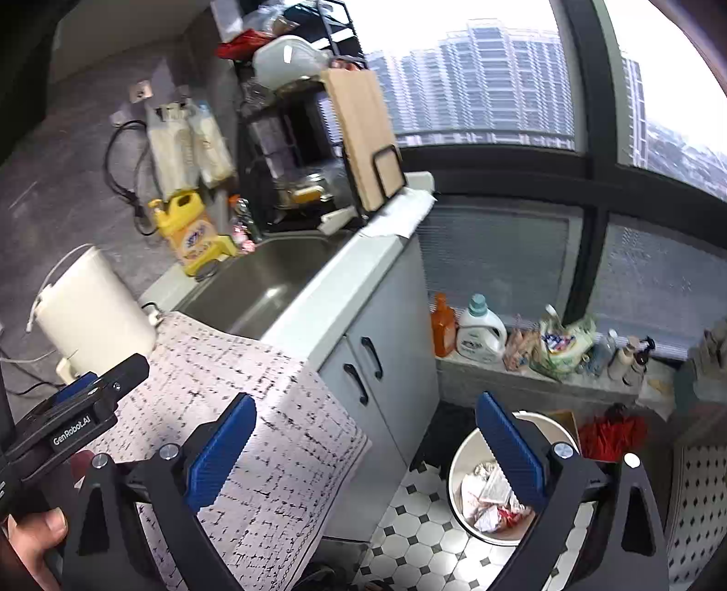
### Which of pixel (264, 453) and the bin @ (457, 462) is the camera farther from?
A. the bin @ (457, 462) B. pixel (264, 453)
A.

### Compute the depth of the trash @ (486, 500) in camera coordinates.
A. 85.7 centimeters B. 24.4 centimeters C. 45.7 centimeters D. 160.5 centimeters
C.

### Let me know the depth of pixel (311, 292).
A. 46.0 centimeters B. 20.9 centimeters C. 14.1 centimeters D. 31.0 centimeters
A.

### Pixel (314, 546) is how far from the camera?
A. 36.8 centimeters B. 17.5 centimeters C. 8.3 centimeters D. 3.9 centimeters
A.

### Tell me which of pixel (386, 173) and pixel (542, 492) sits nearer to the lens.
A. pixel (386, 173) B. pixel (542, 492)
B.

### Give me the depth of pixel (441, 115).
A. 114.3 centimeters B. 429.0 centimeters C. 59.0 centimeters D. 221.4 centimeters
C.

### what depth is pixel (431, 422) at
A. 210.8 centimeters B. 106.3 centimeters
B.

